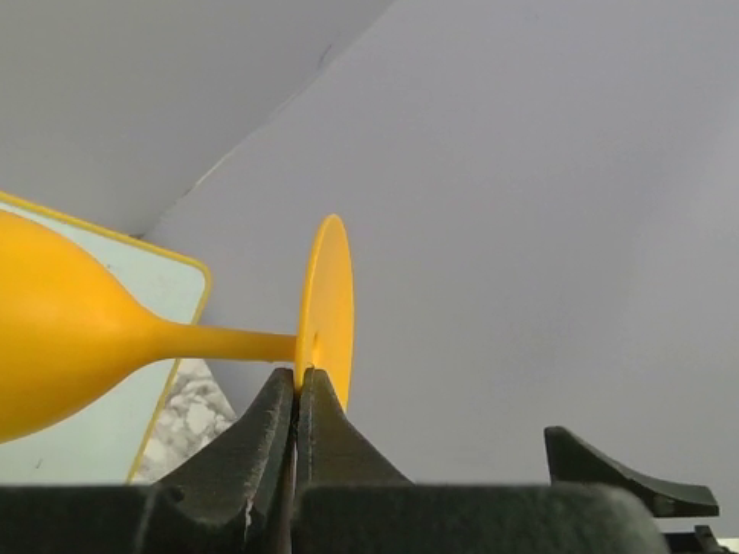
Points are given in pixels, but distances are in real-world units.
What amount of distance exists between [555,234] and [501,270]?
0.245 feet

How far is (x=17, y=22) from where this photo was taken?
431 mm

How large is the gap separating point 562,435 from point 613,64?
0.443 metres

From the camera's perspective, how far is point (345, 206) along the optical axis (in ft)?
2.646

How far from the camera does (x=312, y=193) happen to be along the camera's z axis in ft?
2.705

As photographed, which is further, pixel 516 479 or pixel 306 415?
pixel 516 479

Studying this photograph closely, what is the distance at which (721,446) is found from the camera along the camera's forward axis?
669mm

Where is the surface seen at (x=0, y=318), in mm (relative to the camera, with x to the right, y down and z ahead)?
(-78, 9, 121)

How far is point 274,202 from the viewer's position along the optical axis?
849mm

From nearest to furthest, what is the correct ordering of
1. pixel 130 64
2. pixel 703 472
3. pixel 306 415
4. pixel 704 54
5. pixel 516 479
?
pixel 306 415 < pixel 130 64 < pixel 704 54 < pixel 703 472 < pixel 516 479

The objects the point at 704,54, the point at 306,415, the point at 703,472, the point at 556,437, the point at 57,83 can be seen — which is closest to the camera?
the point at 306,415

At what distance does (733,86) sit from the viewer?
0.621m

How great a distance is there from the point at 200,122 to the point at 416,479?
55.2 centimetres

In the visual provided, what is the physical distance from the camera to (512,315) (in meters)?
0.738

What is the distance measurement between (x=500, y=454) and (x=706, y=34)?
51.7cm

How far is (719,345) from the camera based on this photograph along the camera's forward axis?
656mm

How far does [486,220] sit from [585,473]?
395mm

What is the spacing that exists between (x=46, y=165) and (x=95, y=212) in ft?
0.568

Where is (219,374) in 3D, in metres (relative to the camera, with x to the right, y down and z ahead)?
(-0.231, 0.150, 0.898)

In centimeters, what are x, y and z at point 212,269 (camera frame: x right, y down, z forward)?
(-24.0, -1.2, 90.4)

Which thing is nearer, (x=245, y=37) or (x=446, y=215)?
(x=245, y=37)

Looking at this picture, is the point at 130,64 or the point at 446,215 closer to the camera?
the point at 130,64

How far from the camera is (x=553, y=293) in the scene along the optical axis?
0.715 meters
